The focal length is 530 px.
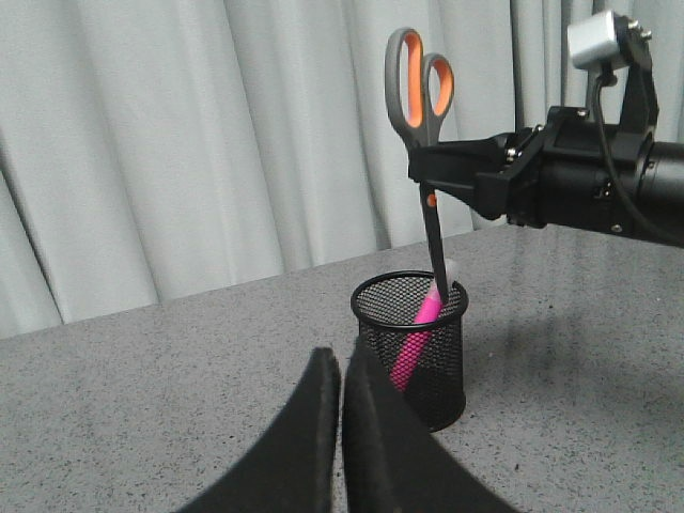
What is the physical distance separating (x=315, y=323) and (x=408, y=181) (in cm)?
24.6

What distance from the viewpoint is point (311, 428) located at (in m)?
0.080

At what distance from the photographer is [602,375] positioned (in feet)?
1.476

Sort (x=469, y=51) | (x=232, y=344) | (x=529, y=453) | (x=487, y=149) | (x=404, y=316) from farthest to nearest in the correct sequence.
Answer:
(x=469, y=51) > (x=232, y=344) > (x=404, y=316) > (x=529, y=453) > (x=487, y=149)

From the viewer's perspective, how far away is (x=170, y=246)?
0.652m

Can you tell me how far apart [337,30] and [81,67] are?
28.1 centimetres

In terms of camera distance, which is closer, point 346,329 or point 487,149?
point 487,149

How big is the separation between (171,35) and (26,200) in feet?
0.753

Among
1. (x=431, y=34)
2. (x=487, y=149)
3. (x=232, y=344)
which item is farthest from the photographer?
(x=431, y=34)

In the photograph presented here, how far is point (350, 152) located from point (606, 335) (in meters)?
0.358

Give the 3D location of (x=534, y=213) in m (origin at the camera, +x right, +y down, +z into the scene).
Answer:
(0.113, -0.013, 0.311)

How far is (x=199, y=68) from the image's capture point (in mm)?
549

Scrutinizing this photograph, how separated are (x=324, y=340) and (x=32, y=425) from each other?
26.6 centimetres

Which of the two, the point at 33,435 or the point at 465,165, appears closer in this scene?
the point at 465,165

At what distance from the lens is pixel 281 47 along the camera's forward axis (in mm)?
601

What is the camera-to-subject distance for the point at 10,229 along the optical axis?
1.830 feet

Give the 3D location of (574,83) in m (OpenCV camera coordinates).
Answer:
(0.337, -0.220, 0.772)

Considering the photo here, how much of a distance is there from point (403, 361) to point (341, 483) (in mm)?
287

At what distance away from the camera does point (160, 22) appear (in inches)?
22.20

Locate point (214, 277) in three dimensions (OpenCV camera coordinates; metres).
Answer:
(-0.163, 0.053, 0.667)

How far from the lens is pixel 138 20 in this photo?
56.1cm

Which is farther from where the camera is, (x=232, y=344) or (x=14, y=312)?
(x=14, y=312)

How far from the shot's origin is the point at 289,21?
57.5cm
